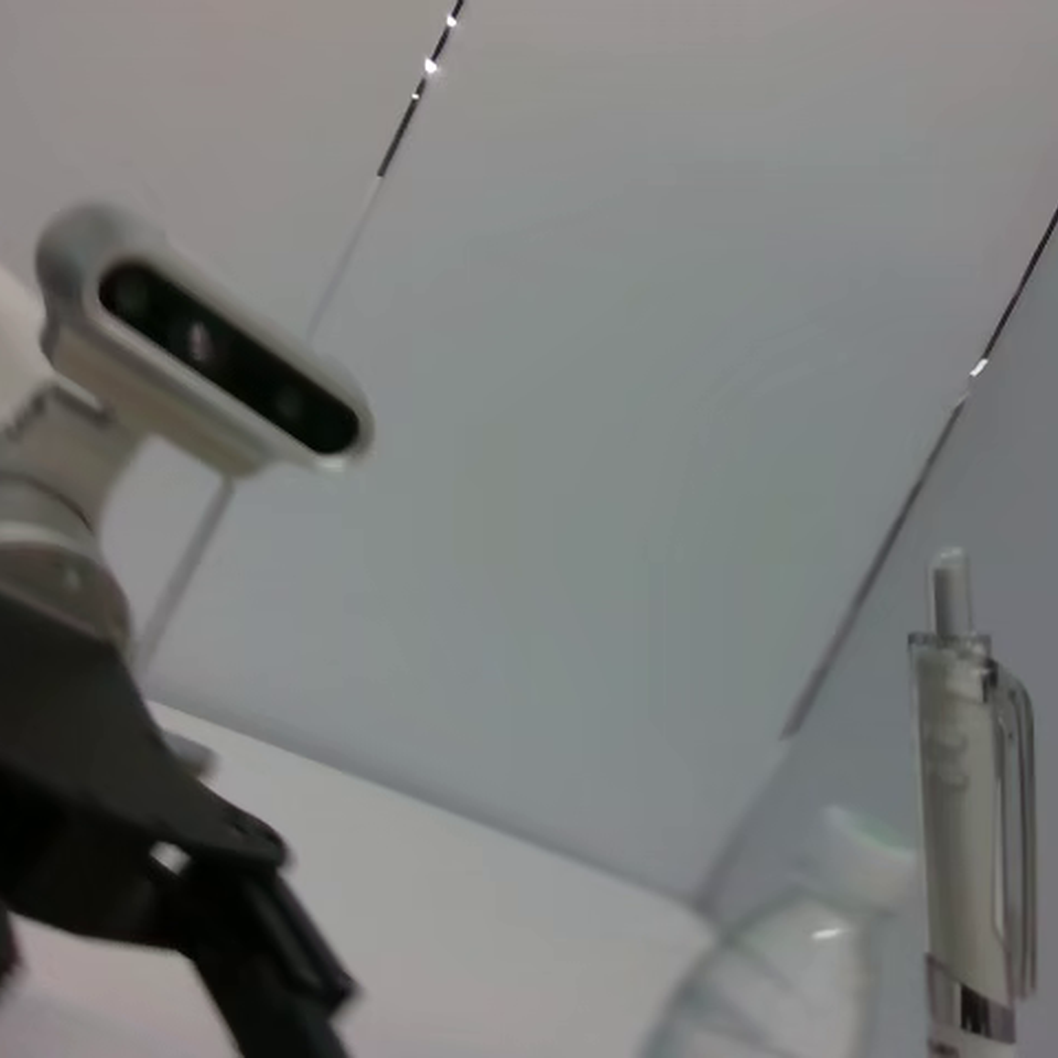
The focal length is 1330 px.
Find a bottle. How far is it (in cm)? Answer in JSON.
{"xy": [783, 990], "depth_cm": 38.2}
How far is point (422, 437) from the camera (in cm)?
80.3
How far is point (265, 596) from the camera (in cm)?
79.9
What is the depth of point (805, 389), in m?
0.862
